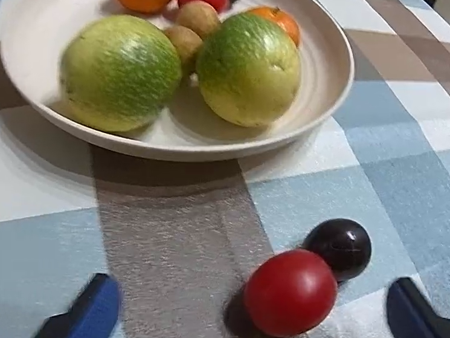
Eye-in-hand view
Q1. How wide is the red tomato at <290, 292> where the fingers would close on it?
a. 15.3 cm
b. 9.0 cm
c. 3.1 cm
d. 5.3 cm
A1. c. 3.1 cm

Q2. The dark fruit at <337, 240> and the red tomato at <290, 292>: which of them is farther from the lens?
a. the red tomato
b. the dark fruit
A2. b. the dark fruit

